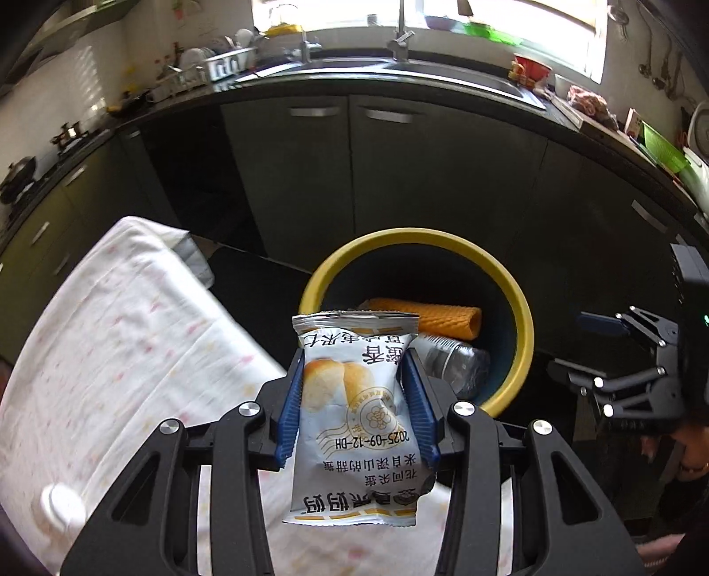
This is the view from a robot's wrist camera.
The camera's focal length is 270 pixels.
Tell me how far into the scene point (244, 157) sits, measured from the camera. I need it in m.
0.690 metres
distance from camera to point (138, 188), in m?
1.046 metres
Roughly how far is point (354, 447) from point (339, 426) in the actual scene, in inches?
0.4 inches
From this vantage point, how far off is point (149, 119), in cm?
66.7 centimetres
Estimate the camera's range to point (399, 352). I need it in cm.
10.5 centimetres
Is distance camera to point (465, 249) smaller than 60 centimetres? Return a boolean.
true
